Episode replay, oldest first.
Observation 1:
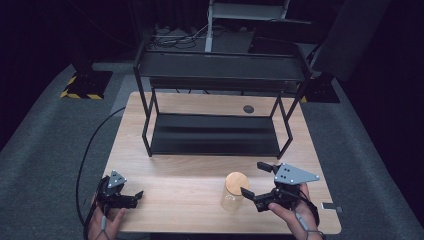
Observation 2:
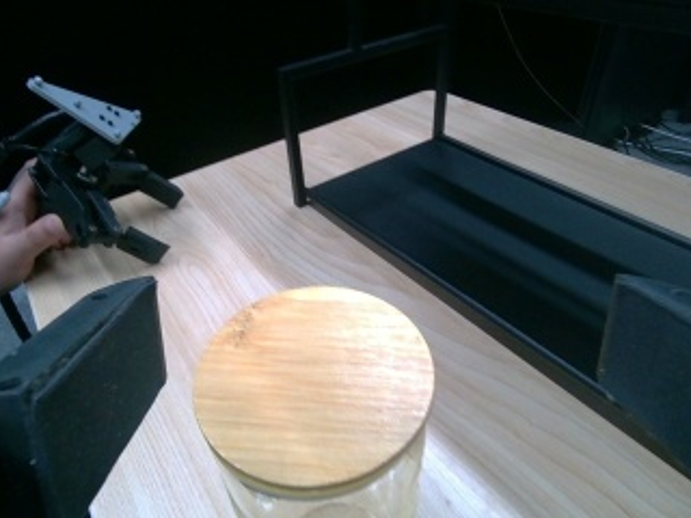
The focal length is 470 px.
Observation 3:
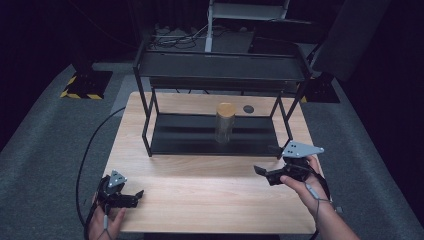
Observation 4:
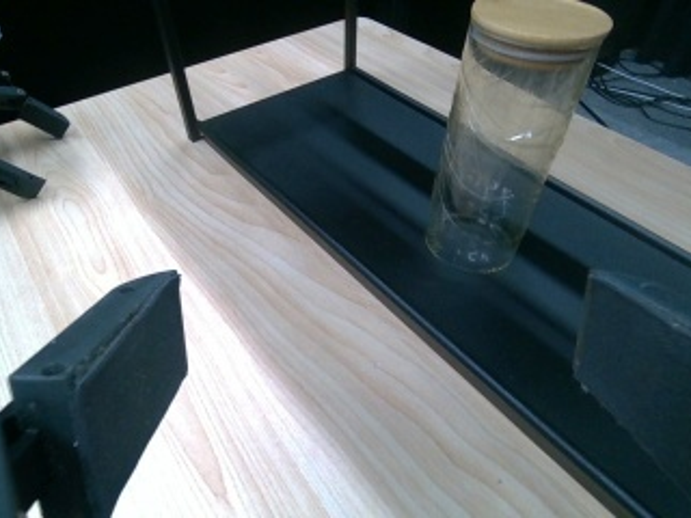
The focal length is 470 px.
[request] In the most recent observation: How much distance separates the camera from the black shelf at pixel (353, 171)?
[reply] 40.2 cm
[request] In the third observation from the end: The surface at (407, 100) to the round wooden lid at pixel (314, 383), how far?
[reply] 64.2 cm
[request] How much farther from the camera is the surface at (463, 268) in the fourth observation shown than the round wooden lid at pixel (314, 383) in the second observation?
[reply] 19.6 cm
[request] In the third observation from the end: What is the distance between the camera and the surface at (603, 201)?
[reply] 43.5 cm
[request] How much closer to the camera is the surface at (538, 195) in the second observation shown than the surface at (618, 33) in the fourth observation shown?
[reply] 137.5 cm
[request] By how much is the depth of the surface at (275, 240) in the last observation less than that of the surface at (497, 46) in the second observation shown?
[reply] 128.1 cm
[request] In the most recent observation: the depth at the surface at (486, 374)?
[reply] 25.9 cm
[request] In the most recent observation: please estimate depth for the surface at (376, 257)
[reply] 33.1 cm
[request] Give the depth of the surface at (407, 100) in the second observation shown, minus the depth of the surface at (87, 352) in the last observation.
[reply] 63.9 cm
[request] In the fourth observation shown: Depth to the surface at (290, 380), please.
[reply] 28.3 cm
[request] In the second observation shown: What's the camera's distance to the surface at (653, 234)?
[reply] 40.0 cm
